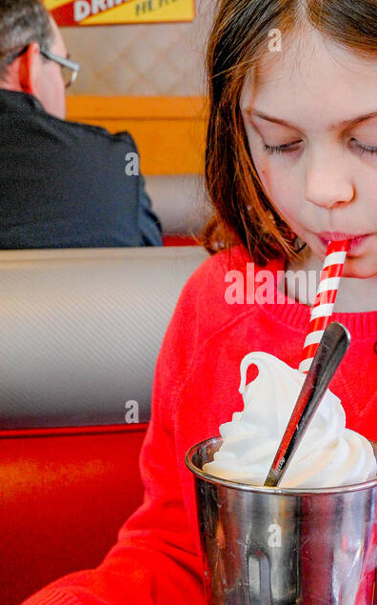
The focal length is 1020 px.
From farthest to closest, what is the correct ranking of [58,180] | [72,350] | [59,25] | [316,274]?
[59,25] > [58,180] > [72,350] > [316,274]

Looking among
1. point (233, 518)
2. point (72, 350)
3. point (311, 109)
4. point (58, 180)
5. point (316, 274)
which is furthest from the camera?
point (58, 180)

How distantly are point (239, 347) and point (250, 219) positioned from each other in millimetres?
142

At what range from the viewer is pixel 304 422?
0.63 m

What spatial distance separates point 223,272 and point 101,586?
39 cm

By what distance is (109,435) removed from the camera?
4.62 ft

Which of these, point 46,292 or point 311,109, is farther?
point 46,292

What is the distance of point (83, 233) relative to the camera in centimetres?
220

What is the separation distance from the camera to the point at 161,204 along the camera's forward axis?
12.8 feet

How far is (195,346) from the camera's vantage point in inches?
46.2

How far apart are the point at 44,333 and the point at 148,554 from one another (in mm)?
494

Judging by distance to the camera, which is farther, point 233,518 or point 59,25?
point 59,25

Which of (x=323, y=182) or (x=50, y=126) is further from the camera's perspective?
(x=50, y=126)

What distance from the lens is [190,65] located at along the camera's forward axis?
4.16 meters

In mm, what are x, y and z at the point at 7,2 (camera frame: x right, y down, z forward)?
(-459, -764, 2687)

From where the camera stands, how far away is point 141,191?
245 centimetres

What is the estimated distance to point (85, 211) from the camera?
2.22m

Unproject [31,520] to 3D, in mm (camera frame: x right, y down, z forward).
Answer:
(-192, 269, 1277)

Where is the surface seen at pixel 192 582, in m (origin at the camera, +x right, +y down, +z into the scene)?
(0.00, 0.30, 1.08)

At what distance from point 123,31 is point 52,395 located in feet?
9.50

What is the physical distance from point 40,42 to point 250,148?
1.87m

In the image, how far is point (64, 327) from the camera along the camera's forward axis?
1485 mm

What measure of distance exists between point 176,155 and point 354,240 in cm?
334
